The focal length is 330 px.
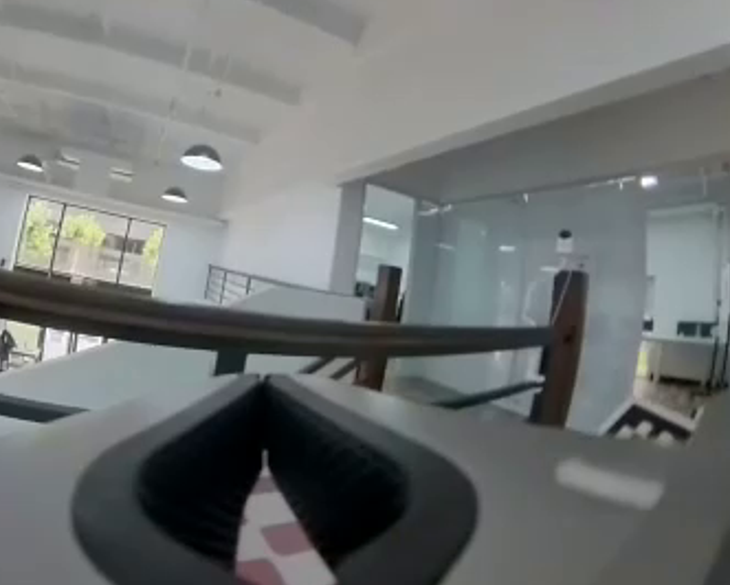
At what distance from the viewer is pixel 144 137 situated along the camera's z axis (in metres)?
4.102

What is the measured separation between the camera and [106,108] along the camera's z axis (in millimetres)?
3505

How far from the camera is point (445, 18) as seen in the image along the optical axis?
6.923ft

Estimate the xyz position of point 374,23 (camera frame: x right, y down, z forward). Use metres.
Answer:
(0.283, -2.619, 2.712)

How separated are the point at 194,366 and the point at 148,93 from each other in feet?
13.797

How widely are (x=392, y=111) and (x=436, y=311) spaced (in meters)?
2.876

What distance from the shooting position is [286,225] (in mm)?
4348

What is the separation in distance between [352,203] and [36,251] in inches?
198.37

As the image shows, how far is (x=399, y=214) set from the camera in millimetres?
4747

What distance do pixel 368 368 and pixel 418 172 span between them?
2.099m

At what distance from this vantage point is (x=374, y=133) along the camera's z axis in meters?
2.831

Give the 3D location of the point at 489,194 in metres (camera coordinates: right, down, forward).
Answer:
(1.590, -1.147, 4.158)

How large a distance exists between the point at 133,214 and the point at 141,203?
0.789ft

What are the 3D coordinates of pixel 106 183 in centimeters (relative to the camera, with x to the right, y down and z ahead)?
(-399.4, -159.5, 393.4)

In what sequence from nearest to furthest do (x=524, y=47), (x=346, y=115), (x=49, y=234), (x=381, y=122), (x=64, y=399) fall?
(x=64, y=399) < (x=524, y=47) < (x=381, y=122) < (x=346, y=115) < (x=49, y=234)

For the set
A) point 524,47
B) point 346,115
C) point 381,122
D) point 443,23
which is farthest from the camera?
point 346,115

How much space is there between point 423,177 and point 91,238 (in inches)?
195.98

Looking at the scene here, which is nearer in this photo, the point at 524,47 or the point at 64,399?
the point at 64,399

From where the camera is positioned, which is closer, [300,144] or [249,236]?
[300,144]

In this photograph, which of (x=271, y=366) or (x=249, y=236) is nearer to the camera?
(x=271, y=366)

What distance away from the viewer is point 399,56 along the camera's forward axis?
2.542 meters

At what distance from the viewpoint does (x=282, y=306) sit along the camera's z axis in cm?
222.8

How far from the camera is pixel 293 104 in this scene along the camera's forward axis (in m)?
3.898
